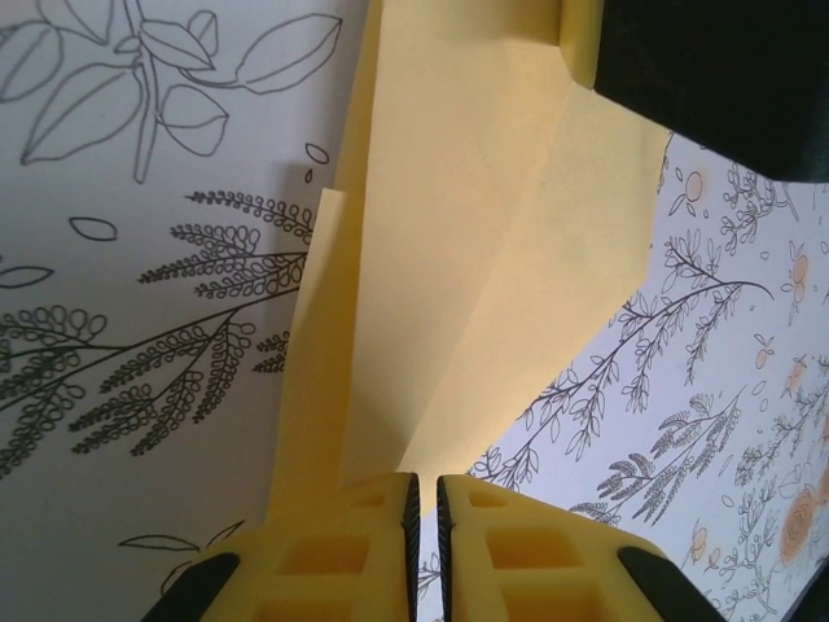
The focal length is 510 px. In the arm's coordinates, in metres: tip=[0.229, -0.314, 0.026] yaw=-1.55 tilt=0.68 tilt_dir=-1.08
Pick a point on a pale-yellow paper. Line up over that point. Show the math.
Pale-yellow paper: at (499, 195)
Going straight down, the gripper lands at: (401, 477)
Gap right in the picture ~ 0.026 m
Gap up in the picture ~ 0.056 m
Picture right, in the arm's axes = (cos(yaw), sin(yaw)) = (cos(-1.55), sin(-1.55)) = (0.021, -1.000)
Picture up, in the arm's axes = (-sin(yaw), cos(yaw)) = (1.000, 0.021)
Move = gap right * picture right + gap up * picture up = 0.026 * (0.021, -1.000) + 0.056 * (1.000, 0.021) = (0.057, -0.025) m
New position = tip + move = (0.229, -0.314) + (0.057, -0.025) = (0.286, -0.339) m
Distance to move = sqrt(0.057**2 + (-0.025)**2) = 0.062 m
Lined up to begin with (within 0.02 m)? 0.062 >= 0.02, so no
